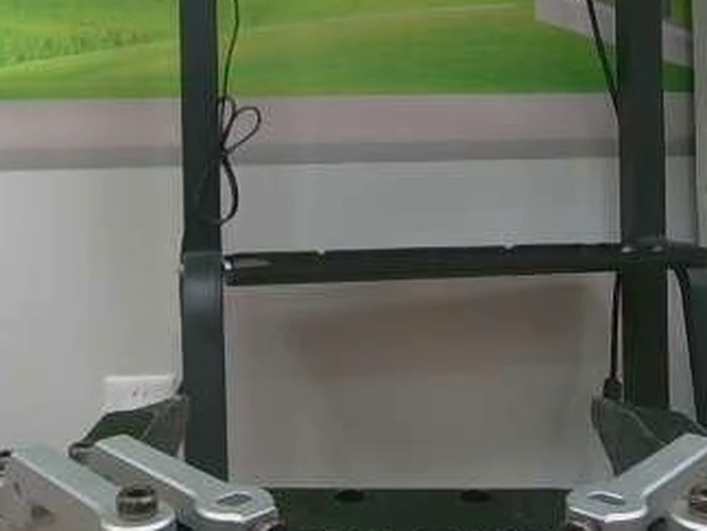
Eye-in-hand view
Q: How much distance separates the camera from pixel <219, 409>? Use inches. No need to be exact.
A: It's roughly 31 in from the lens.
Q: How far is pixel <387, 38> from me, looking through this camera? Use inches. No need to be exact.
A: Estimated at 42 in.
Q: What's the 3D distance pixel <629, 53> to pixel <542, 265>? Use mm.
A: Approximately 341 mm.
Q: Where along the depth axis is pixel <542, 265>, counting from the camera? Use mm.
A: Pixel <542, 265> sits about 817 mm away.
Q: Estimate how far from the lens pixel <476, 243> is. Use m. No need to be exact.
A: 1.10 m or so.
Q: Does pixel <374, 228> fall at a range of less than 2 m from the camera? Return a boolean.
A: true
